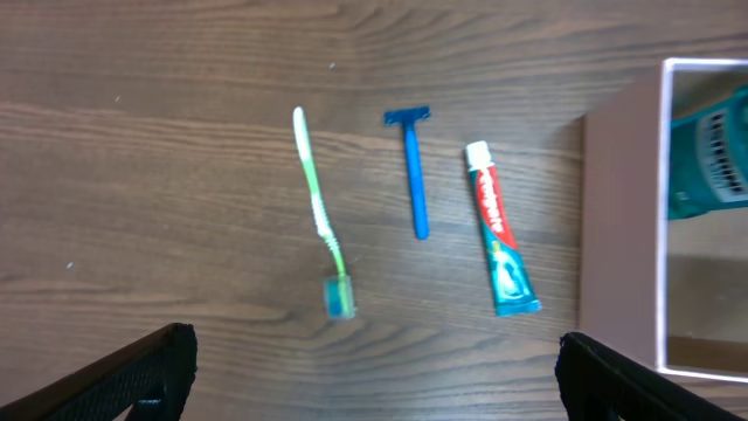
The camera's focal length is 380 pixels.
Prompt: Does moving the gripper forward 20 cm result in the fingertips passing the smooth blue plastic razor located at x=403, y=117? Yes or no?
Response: no

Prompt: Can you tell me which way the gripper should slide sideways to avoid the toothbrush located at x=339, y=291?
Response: right

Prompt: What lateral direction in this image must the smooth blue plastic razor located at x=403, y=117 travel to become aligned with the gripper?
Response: left

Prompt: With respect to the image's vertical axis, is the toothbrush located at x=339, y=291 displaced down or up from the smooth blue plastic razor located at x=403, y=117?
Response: down

